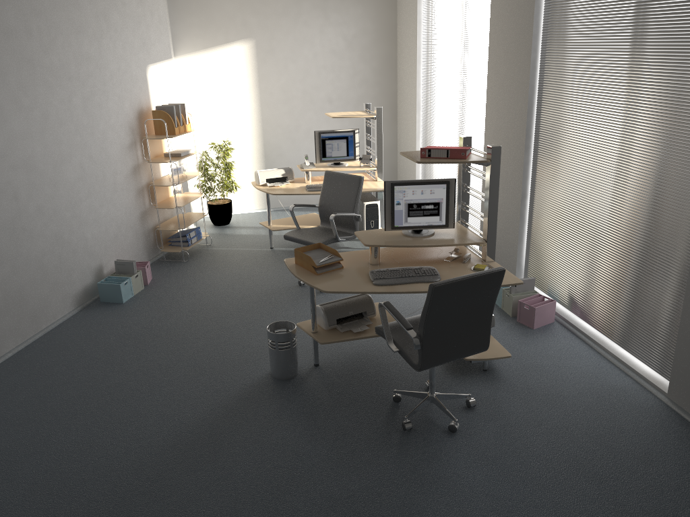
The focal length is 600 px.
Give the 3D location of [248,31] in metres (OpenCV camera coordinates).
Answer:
(-1.26, -2.95, 7.77)

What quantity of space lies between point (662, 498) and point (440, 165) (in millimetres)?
4964

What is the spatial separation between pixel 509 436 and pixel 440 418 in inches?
17.2

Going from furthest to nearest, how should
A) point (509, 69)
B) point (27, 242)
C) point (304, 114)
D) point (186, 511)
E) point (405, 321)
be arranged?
point (304, 114)
point (509, 69)
point (27, 242)
point (405, 321)
point (186, 511)

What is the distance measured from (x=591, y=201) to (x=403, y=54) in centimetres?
435

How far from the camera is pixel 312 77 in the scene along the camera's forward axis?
815 cm

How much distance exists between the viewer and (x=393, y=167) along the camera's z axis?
29.0ft

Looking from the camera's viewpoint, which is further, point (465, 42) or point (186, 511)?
point (465, 42)

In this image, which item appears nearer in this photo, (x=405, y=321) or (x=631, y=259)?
(x=405, y=321)

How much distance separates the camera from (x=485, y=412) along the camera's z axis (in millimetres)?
3833

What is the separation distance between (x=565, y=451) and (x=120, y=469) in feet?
8.39

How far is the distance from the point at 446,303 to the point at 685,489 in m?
1.57

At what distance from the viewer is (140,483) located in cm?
331

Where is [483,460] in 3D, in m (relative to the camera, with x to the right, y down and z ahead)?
(0.79, 1.15, 3.40)

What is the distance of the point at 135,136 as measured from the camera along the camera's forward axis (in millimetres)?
6306

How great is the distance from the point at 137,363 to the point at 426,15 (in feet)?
17.9

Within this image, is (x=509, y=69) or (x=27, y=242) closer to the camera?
(x=27, y=242)

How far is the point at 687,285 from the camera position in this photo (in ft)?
11.8

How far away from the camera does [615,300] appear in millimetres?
4386

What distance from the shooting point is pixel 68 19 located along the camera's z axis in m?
5.23

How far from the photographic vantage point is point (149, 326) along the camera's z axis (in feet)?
16.9

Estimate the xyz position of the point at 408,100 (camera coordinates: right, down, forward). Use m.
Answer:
(0.86, -2.13, 8.07)

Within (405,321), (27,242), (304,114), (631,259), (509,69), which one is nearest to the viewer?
(405,321)
